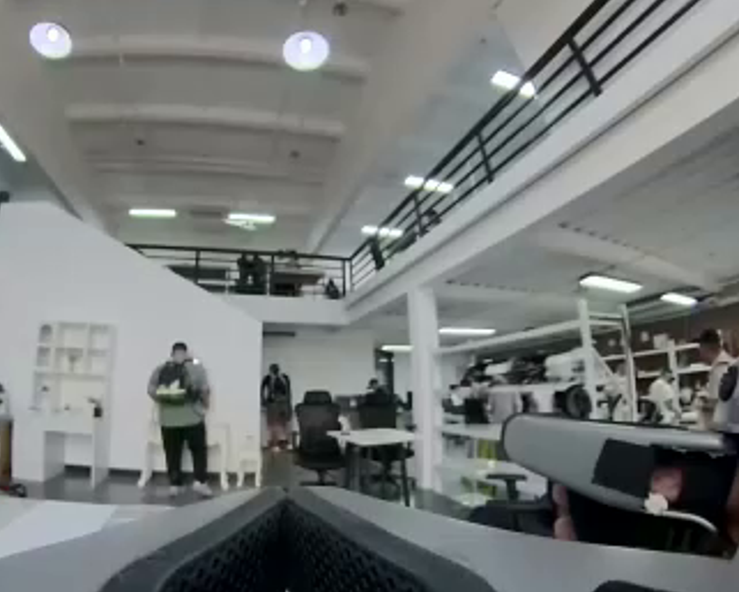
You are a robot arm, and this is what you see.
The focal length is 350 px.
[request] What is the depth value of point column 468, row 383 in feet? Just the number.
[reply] 11.0
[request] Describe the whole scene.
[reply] This is a large, high-ceilinged indoor workspace with white walls and an upper level edged by black railings. A person stands by the white wall on the left holding something in front of them, while other people, office chairs, tables and cluttered shelves are spread through the middle and right. Dark and grey equipment fills the bottom of the view.
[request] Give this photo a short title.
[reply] A busy open workspace beneath a railed mezzanine.
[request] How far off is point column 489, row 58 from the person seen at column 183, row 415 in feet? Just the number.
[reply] 21.6
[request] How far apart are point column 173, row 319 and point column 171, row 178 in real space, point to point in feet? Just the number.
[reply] 15.0
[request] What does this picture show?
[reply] It shows a wide view of a bright, two-level workspace with several people, desks, chairs and shelving.
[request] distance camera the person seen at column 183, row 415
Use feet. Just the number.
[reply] 10.0
